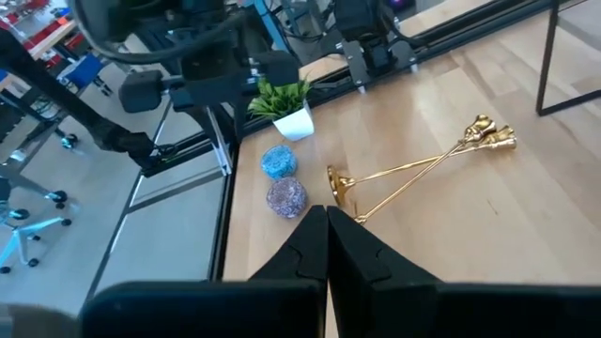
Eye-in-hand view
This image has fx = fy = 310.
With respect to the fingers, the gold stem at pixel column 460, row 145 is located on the right.
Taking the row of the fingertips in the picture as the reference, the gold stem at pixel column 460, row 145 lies above it.
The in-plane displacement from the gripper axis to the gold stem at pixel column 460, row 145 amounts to 209 millimeters right and 63 millimeters down.
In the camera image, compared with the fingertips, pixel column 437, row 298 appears lower.
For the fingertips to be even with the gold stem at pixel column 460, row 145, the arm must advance 303 millimeters.
